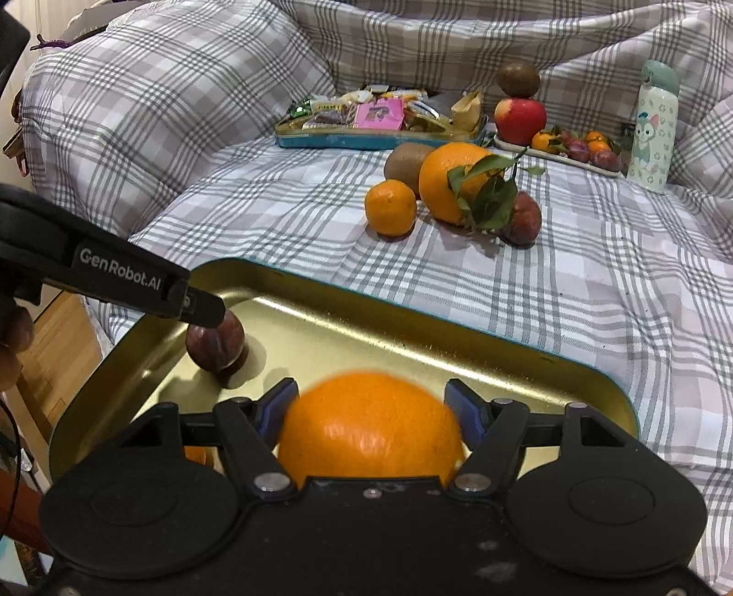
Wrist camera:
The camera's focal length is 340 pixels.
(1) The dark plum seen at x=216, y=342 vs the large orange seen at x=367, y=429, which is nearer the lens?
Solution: the large orange
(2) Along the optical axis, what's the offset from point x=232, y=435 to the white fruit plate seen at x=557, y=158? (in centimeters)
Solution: 30.3 centimetres
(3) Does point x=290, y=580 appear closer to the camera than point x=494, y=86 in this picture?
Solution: yes
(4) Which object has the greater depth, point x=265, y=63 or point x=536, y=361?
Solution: point x=265, y=63
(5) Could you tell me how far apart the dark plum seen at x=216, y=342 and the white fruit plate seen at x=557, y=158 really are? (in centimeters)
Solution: 43.6 centimetres
